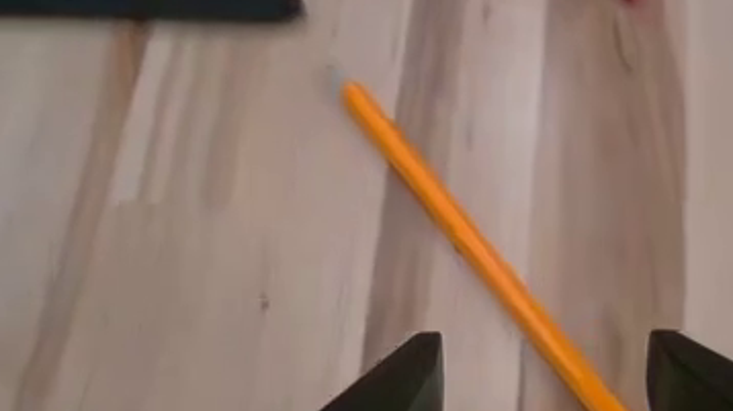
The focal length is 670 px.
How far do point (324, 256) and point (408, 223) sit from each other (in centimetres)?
2.6

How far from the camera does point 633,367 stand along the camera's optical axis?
0.536 feet

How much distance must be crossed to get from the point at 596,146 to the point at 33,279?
6.77 inches

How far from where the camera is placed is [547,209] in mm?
184

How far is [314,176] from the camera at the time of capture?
8.13 inches

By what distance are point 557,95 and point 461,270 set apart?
62mm

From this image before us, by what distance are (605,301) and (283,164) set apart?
0.104 metres

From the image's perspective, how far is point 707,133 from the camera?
0.180 m

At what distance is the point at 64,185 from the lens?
8.93 inches

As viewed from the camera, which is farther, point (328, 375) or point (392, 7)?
point (392, 7)

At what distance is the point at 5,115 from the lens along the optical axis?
0.242m

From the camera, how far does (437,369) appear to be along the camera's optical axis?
91 millimetres

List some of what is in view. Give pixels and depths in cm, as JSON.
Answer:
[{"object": "orange pencil", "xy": [500, 291], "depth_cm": 17.6}]

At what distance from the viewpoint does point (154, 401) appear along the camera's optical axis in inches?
7.63

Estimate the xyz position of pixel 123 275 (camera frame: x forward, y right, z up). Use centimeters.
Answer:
(21.0, -7.0, -2.1)

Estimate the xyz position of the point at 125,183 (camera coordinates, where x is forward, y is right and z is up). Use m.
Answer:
(0.222, -0.072, 0.006)

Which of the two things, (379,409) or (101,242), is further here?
(101,242)

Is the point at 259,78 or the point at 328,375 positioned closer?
the point at 328,375
